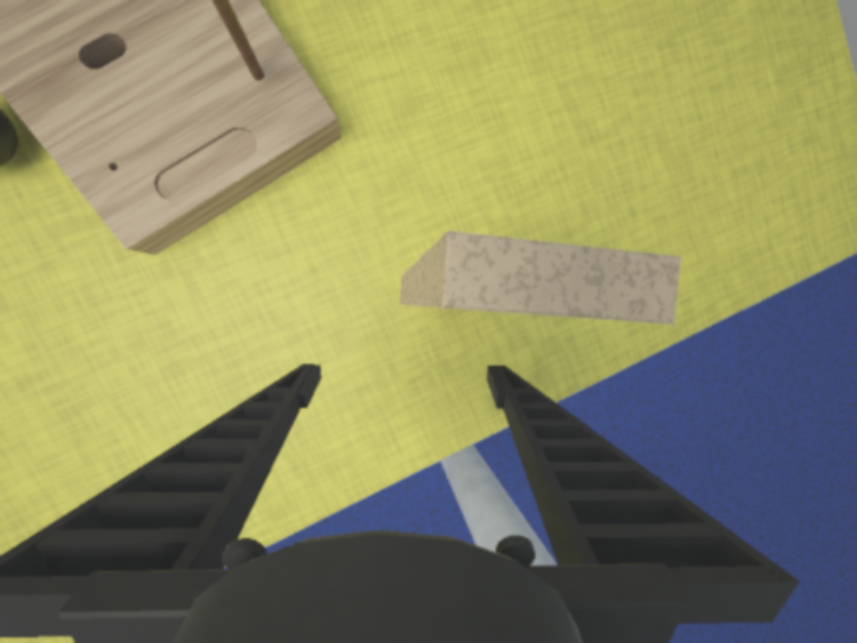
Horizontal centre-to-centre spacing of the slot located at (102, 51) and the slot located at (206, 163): 0.070 m
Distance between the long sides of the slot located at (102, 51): 0.013 m
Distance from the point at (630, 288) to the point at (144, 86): 0.245 m
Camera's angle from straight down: 10 degrees
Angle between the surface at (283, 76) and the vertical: 90 degrees
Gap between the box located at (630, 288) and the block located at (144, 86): 0.092 m
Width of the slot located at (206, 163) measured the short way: 0.018 m
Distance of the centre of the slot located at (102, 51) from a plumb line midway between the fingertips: 0.210 m
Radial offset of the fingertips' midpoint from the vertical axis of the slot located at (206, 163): 0.140 m
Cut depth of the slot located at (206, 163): 0.003 m
